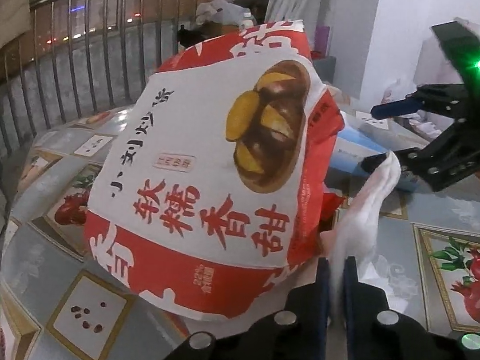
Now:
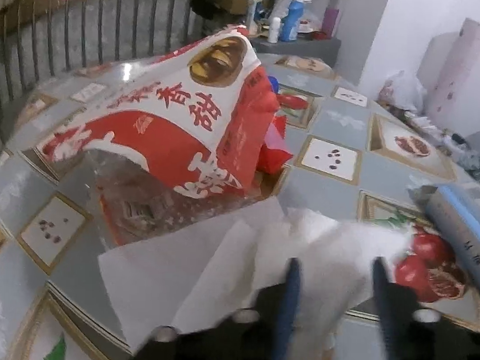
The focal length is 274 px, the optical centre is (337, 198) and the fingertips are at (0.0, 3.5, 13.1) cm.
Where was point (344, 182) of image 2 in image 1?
[394, 217]
